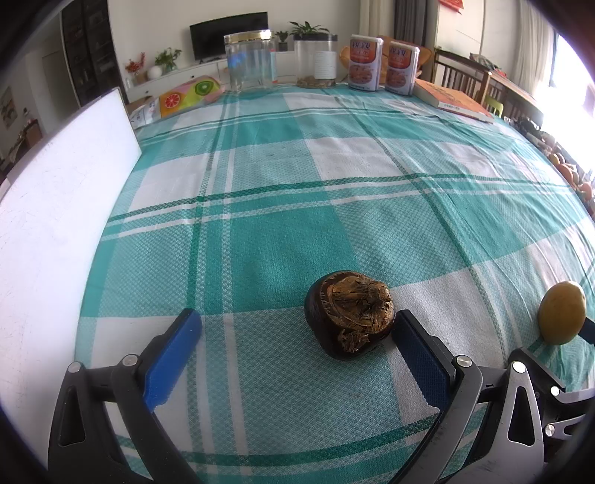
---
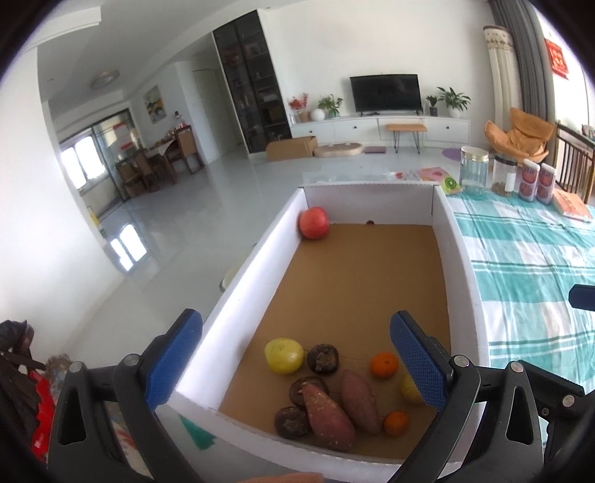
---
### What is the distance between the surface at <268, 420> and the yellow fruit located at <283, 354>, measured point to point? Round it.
Roughly 9 cm

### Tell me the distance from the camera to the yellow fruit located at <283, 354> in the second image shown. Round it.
Roughly 26 cm

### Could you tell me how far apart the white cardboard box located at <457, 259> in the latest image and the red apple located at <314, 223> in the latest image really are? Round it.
Roughly 28 cm

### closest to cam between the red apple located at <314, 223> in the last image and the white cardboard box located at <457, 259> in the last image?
The white cardboard box

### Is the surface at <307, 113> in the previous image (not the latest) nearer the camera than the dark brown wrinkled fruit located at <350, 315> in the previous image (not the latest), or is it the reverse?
The dark brown wrinkled fruit located at <350, 315> in the previous image (not the latest)

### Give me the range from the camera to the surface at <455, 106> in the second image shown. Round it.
Roughly 183 cm

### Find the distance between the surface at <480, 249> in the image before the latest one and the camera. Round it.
Roughly 13 cm

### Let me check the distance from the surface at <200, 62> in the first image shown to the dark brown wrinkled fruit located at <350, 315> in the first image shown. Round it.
Roughly 296 cm

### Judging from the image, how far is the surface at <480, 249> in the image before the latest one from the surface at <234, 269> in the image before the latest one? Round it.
Roughly 18 cm

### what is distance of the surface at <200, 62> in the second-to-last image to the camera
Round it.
Roughly 183 cm

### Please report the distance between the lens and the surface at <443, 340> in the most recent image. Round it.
Roughly 25 cm

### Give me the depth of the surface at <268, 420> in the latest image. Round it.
Roughly 22 cm

